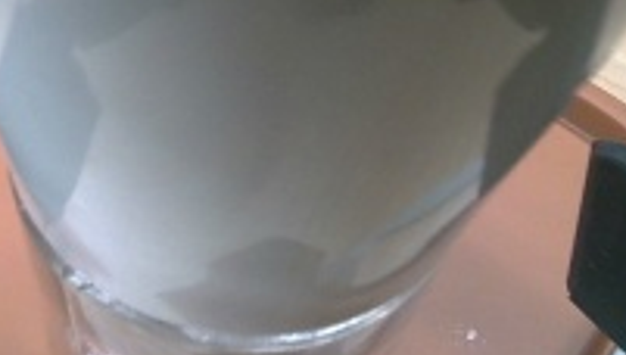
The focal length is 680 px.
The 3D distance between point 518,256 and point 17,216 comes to 12.4 centimeters.
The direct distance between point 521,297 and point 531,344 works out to 1.1 centimeters.
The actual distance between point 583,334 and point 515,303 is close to 1.6 centimeters.
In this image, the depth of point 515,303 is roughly 17.1 centimeters.
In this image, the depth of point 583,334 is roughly 17.0 centimeters.
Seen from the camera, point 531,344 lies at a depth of 16.7 centimeters.
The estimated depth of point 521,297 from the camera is 17.3 centimeters.
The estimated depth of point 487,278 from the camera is 17.4 centimeters.
